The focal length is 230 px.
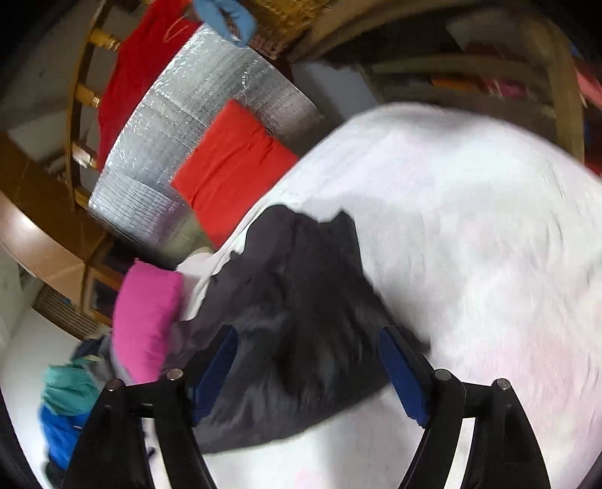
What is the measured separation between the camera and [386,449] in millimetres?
121

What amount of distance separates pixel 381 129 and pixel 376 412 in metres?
0.414

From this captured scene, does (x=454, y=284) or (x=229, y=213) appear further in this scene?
(x=229, y=213)

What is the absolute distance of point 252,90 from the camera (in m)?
0.638

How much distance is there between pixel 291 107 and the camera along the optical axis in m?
0.712

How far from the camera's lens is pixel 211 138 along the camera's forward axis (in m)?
0.672

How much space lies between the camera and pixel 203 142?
685mm

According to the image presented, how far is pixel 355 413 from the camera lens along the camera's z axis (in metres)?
0.155

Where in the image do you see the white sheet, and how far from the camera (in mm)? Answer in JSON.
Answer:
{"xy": [470, 233], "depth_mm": 165}

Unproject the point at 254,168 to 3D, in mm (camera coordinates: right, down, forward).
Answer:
(-157, -285, 647)

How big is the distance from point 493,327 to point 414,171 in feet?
0.667

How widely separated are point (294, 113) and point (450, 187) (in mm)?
739

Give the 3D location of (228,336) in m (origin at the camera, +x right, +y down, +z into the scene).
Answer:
(-0.036, 0.035, 0.100)

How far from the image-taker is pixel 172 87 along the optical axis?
538 mm

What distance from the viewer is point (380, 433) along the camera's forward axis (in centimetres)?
13.2

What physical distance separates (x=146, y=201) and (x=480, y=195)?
107.7 cm

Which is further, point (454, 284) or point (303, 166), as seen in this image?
point (303, 166)
